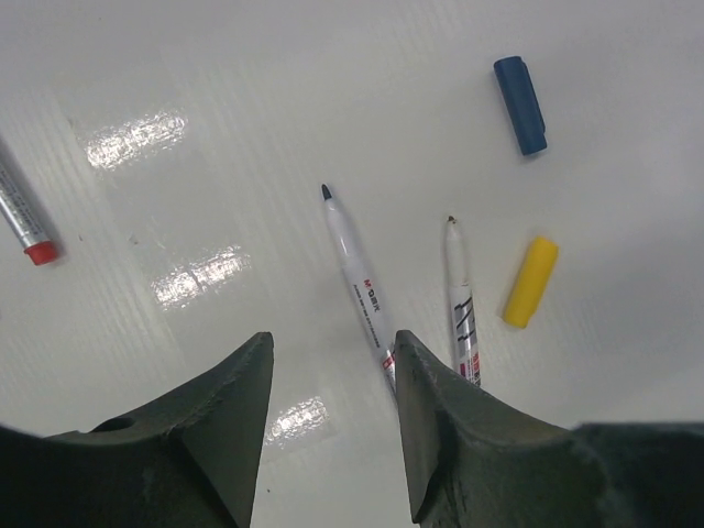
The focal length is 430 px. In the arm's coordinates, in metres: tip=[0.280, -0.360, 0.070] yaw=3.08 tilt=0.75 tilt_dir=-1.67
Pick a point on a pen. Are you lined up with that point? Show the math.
Pen: at (355, 268)
Spot straight below the gripper: (334, 313)
Error right in the image ≈ 0.010 m
Error up in the image ≈ 0.022 m
Image right, in the arm's axes = (cos(yaw), sin(yaw)) = (cos(3.08), sin(3.08)) = (-0.998, 0.062)
Image up, in the arm's axes = (-sin(yaw), cos(yaw)) = (-0.062, -0.998)
Move = error right × image right + error up × image up = 0.010 × (-0.998, 0.062) + 0.022 × (-0.062, -0.998) = (-0.011, -0.021) m
Goal = tip + move = (0.280, -0.360) + (-0.011, -0.021) = (0.269, -0.381) m
Distance to move = √((-0.011)² + (-0.021)²) = 0.024 m
Lined up (within 0.02 m)? 0.024 ≥ 0.02, so no
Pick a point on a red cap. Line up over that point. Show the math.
Red cap: at (42, 253)
Spot straight below the gripper: (334, 313)
Error right in the image ≈ -0.125 m
Error up in the image ≈ 0.028 m
Image right, in the arm's axes = (cos(yaw), sin(yaw)) = (cos(3.08), sin(3.08)) = (-0.998, 0.062)
Image up, in the arm's axes = (-sin(yaw), cos(yaw)) = (-0.062, -0.998)
Move = error right × image right + error up × image up = -0.125 × (-0.998, 0.062) + 0.028 × (-0.062, -0.998) = (0.123, -0.036) m
Goal = tip + move = (0.280, -0.360) + (0.123, -0.036) = (0.403, -0.396) m
Distance to move = √(0.123² + (-0.036)²) = 0.128 m
Already lined up (within 0.02 m)? 0.128 ≥ 0.02, so no
